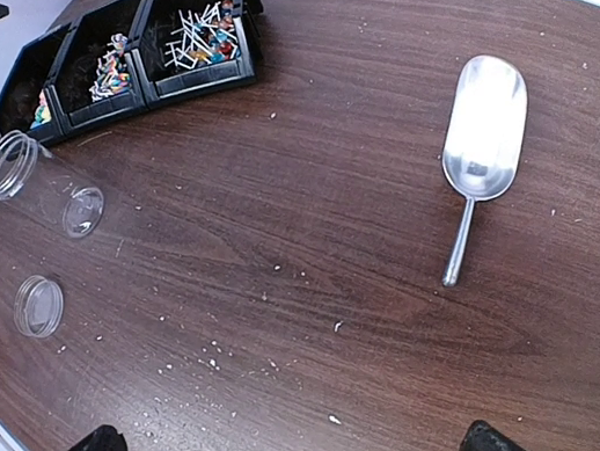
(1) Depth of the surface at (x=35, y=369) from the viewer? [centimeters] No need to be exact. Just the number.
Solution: 32
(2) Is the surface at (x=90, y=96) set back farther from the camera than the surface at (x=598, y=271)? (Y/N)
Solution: Y
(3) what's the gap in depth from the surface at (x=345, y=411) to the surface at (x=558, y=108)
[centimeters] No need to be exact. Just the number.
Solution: 5
